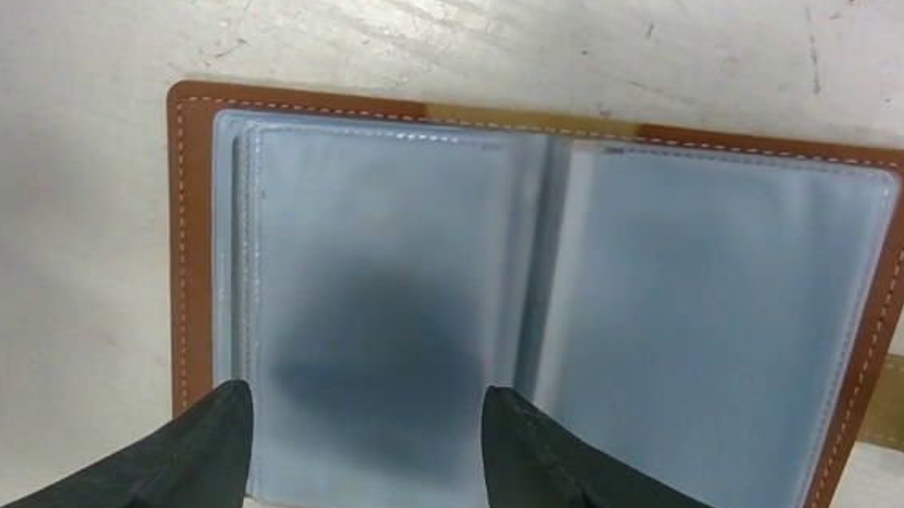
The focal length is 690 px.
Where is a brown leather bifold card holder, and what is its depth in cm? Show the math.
Location: (653, 273)
Endpoints: (172, 292), (885, 358)
Apparent size = √((885 - 172)² + (358 - 292)²) = 716 px
Actual size ≈ 16.1 cm
Depth = focal length × actual size / apparent size = 690 × 16.1 / 716 = 15.5 cm
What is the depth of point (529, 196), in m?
0.145
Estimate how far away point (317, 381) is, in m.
0.162
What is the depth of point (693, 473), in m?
0.154
